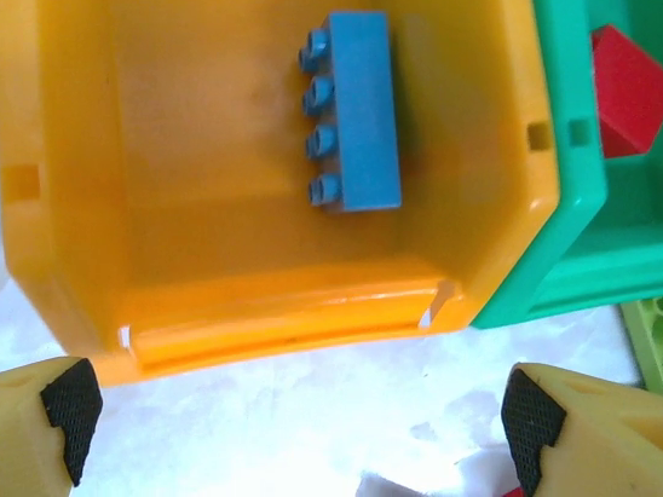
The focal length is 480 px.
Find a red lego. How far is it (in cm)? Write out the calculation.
Pixel: (630, 92)
Edges: (632, 41), (645, 153)
Span in the image = √((645 - 632)² + (153 - 41)²) = 113 px
Actual span ≈ 4.1 cm
Distance = focal length × actual span / span in the image = 480 × 4.1 / 113 = 17.4 cm
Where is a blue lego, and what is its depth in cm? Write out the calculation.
Pixel: (355, 110)
Edges: (342, 13), (357, 210)
Span in the image = √((357 - 342)² + (210 - 13)²) = 198 px
Actual span ≈ 6.4 cm
Distance = focal length × actual span / span in the image = 480 × 6.4 / 198 = 15.5 cm
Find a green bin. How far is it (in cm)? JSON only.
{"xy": [576, 177], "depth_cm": 11.3}
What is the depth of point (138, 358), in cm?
12.8
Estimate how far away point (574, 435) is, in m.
0.07
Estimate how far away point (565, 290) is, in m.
0.16
